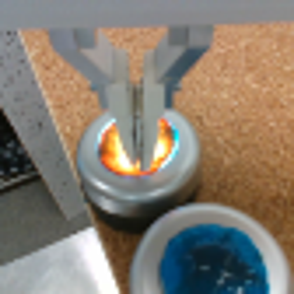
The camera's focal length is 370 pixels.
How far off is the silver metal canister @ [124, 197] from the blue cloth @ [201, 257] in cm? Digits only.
5.2
